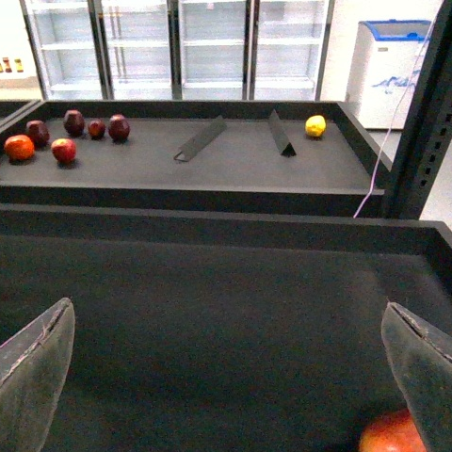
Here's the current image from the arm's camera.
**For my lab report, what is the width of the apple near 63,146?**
6.5 centimeters.

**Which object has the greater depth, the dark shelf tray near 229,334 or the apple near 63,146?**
The apple.

